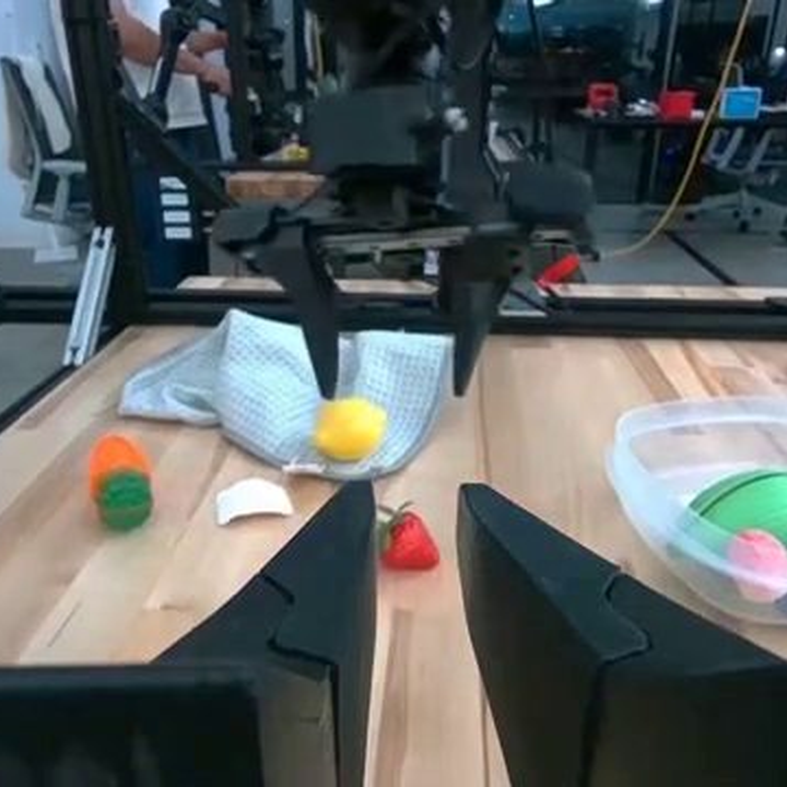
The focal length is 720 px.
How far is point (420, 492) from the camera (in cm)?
47.0
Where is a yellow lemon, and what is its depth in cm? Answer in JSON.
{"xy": [353, 418], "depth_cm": 49.1}
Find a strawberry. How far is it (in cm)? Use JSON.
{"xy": [405, 538], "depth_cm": 39.1}
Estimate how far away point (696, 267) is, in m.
3.561
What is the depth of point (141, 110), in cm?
70.6
